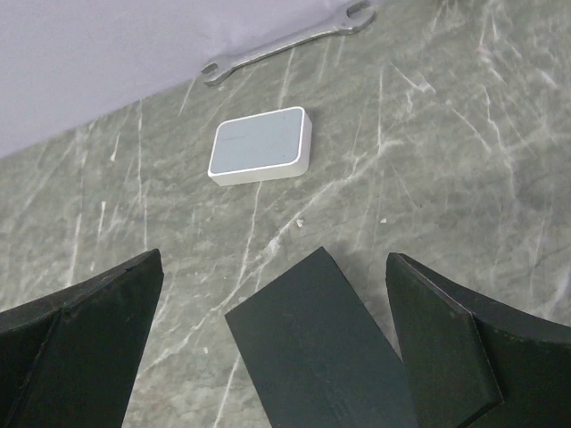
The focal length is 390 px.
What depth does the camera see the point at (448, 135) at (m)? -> ~0.333 m.
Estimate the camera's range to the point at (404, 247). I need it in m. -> ~0.308 m.
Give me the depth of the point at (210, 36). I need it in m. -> ~0.480 m.
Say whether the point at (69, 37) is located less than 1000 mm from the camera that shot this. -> Yes.
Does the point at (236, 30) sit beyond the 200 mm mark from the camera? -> Yes.
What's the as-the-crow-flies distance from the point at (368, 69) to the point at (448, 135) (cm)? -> ~12.1 cm.
